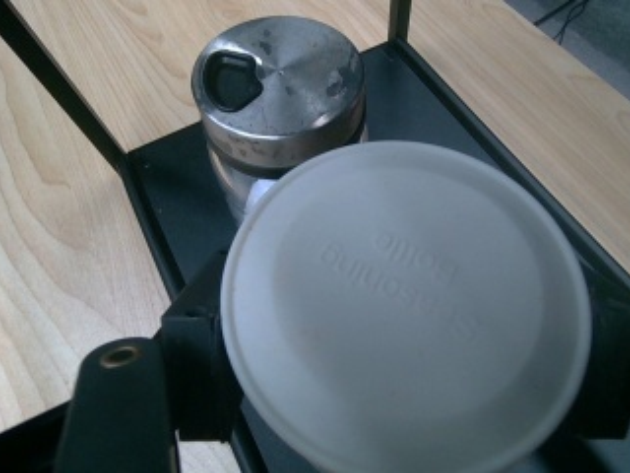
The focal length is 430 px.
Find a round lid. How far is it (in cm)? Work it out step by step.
Location: (278, 73)
Endpoints: (204, 119), (361, 66)
Size in pixels = √((361 − 204)² + (119 − 66)²) = 166 px
Real size ≈ 5.1 cm
Distance = focal length × real size ÷ size in pixels = 430 × 5.1 ÷ 166 = 13.2 cm
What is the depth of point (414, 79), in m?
0.284
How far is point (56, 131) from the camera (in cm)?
28.4
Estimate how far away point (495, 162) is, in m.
0.252
